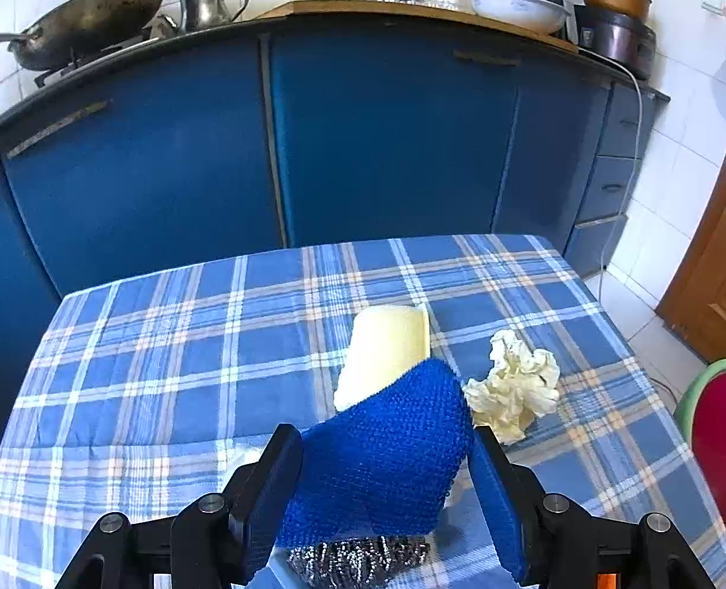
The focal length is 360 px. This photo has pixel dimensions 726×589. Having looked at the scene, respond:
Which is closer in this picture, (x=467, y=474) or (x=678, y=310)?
(x=467, y=474)

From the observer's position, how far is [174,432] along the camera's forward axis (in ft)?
0.667

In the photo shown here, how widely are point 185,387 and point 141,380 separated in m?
0.044

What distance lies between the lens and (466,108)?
56.0 centimetres

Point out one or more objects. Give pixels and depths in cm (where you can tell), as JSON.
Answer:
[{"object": "metal kettle", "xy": [211, 1]}, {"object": "wok", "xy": [97, 19]}, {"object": "blue knitted cloth", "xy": [389, 454], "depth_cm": 10.8}]

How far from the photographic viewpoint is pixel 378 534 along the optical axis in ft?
0.337

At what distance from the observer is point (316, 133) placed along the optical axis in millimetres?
481

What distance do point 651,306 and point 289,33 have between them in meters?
1.451

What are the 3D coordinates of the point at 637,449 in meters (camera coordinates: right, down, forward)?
(0.183, 0.098, 0.173)

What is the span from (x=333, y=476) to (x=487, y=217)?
748 millimetres

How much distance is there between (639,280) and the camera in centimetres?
112.3

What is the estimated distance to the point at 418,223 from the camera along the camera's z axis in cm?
67.7

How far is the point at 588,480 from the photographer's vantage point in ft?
0.538

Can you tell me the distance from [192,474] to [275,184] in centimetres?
42.3

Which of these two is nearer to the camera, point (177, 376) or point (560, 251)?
point (177, 376)

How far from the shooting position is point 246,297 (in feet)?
0.987

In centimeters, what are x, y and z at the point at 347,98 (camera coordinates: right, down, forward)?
(-2.6, -28.3, 46.7)

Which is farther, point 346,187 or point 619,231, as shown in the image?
point 619,231
